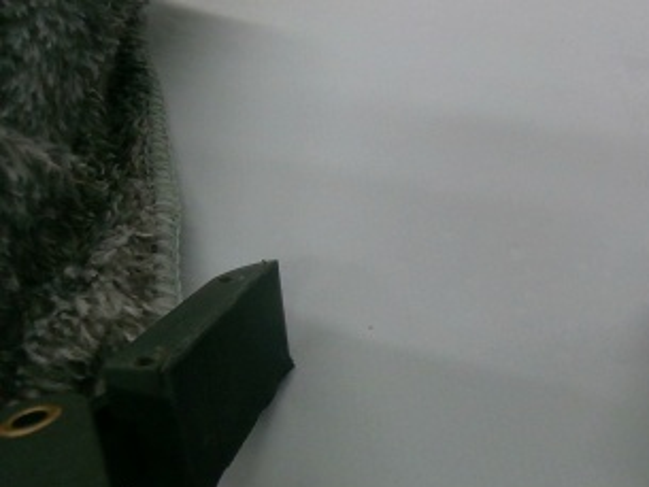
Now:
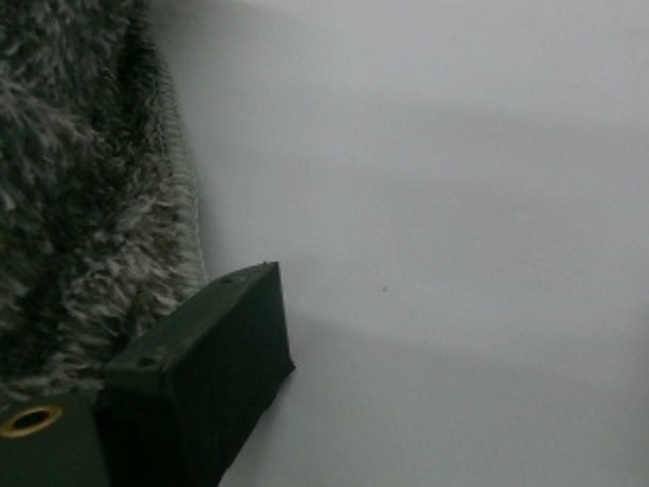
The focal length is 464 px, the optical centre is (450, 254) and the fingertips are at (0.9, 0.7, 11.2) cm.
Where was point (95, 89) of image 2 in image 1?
[80, 112]
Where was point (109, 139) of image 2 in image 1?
[93, 162]
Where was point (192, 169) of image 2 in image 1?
[177, 194]
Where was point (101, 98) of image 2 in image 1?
[85, 121]
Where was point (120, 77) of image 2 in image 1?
[108, 97]
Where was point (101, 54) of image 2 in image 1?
[87, 75]
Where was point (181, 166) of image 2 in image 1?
[166, 193]
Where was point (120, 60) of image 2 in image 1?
[110, 80]
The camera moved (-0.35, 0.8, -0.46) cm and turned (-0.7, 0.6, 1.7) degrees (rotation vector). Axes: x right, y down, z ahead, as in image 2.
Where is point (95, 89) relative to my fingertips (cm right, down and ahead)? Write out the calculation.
In image 1: (80, 112)
Lens distortion: small
With the camera's turn undone = (80, 112) rotated by (0.7, -0.6, -1.7) degrees = (66, 116)
Disparity in x = 66 - 95 = -29 px
Pixels from centre = 66 - 450 = -384 px
Depth = (focal length * move right - pixels from centre * move ahead) / disparity = (464 * (-0.35) - (-384) * (-0.46)) / (-29) = (-162.4 - 176.64) / (-29) = -339.04 / (-29) = 11.7 cm
Right of the camera = (x - centre x) * depth / focal length = (95 - 450) * 11.7 / 464 = -9.0 cm
Down from the camera = (y - centre y) * depth / focal length = (89 - 254) * 11.7 / 464 = -4.2 cm
From the fingertips = (right, down, depth) - fingertips = (-9.0, -4.2, 11.7) - (0.9, 0.7, 11.2) = (-9.9, -4.9, 0.5) cm
If I closed now, would that point be between the fingertips? no
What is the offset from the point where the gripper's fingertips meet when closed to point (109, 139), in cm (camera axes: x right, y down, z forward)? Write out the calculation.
In image 1: (93, 162)
Lens distortion: small
With the camera's turn undone = (93, 162) rotated by (0.7, -0.6, -1.7) degrees = (82, 166)
Disparity in x = 82 - 109 = -27 px
Pixels from centre = 82 - 450 = -368 px
Depth = (focal length * move right - pixels from centre * move ahead) / disparity = (464 * (-0.35) - (-368) * (-0.46)) / (-27) = (-162.4 - 169.28) / (-27) = -331.68 / (-27) = 12.3 cm
Right of the camera = (x - centre x) * depth / focal length = (109 - 450) * 12.3 / 464 = -9.0 cm
Down from the camera = (y - centre y) * depth / focal length = (139 - 254) * 12.3 / 464 = -3.0 cm
From the fingertips = (right, down, depth) - fingertips = (-9.0, -3.0, 12.3) - (0.9, 0.7, 11.2) = (-9.9, -3.7, 1.1) cm
If I closed now, would that point be between the fingertips? no
